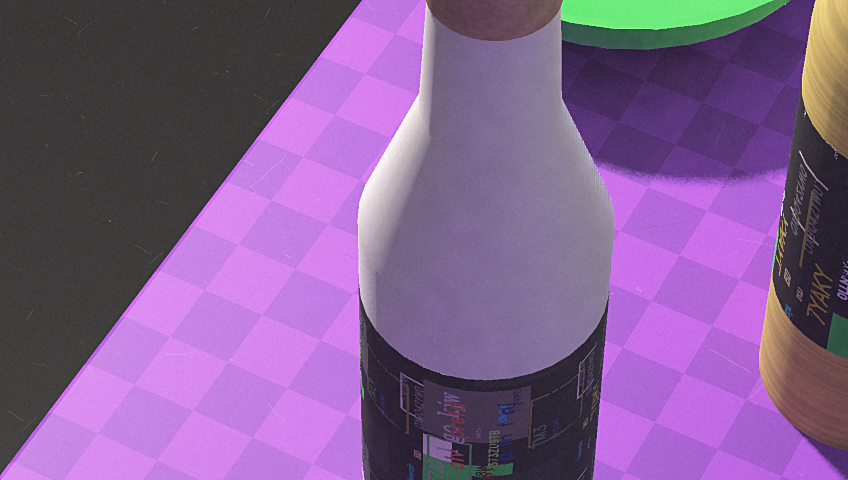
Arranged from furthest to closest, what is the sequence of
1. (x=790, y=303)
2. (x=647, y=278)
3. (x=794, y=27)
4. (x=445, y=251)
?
(x=794, y=27)
(x=647, y=278)
(x=790, y=303)
(x=445, y=251)

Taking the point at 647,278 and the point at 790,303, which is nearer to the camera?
the point at 790,303

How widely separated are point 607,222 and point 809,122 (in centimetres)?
8.4

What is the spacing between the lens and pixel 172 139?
2132 millimetres

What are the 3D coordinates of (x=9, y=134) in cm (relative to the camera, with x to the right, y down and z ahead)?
(-30.4, -7.7, 213.4)

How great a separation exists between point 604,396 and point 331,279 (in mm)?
88

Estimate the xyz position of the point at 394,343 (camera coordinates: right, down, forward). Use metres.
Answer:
(-0.007, 0.024, 0.681)

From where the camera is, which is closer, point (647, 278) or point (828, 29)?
point (828, 29)

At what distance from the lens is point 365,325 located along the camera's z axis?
27.29 inches

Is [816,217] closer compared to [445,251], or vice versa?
[445,251]

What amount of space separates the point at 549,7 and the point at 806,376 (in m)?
0.216

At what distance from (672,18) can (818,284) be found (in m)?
0.166

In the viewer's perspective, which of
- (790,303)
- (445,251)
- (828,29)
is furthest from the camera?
(790,303)

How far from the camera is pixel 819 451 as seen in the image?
80.5 centimetres

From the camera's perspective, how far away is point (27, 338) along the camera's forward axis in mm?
2015

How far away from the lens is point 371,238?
66.8 centimetres

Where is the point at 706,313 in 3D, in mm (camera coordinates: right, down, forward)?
(81, 21, 835)

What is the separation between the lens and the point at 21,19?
2208mm

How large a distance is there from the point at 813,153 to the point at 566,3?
190mm

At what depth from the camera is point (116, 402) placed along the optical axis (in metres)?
0.814

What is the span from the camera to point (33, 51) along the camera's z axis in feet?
7.175

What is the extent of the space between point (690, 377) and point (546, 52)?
0.724ft

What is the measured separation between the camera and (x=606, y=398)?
0.816 metres
